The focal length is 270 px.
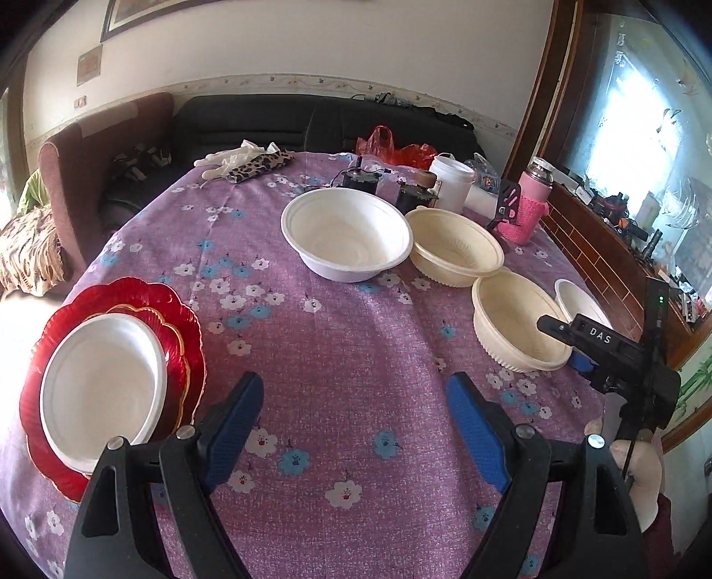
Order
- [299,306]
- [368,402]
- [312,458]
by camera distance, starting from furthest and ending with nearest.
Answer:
[299,306]
[368,402]
[312,458]

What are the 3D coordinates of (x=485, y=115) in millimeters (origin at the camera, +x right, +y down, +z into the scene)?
(869, -1236, 1368)

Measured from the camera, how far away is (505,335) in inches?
11.71

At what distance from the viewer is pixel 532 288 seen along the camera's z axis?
12.05 inches

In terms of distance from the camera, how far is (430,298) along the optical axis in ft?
1.049

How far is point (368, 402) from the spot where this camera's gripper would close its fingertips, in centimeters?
9.8

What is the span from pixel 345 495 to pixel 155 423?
0.445 ft

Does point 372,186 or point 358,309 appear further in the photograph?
point 372,186

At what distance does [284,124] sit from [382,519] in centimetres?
155.7

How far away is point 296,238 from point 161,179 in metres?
1.226

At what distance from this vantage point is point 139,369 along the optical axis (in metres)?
0.167

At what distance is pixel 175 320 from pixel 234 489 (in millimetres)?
139

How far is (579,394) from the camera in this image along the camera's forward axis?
0.250 meters

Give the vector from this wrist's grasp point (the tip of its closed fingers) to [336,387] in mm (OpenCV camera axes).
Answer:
(-16, 37, 89)

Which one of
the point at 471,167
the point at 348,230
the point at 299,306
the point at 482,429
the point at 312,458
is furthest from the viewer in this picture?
the point at 471,167

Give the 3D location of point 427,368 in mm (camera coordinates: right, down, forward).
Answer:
(66, 62, 240)

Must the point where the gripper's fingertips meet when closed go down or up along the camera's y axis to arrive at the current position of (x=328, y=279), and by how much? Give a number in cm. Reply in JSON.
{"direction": "up", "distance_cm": 5.8}

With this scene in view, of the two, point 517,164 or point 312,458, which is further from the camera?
point 517,164

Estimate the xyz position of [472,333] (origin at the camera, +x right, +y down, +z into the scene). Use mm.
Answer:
(134, 38, 293)

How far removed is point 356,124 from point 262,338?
4.535 feet

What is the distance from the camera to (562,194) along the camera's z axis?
0.957 m

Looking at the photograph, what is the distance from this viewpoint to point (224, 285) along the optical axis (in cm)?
27.4

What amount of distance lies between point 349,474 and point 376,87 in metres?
1.777

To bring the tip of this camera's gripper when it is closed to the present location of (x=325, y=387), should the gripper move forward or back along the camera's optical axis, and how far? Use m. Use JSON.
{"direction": "forward", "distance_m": 0.087}

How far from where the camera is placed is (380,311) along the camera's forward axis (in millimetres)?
284

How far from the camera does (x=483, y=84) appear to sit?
122.3 centimetres

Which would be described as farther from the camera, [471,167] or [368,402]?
[471,167]
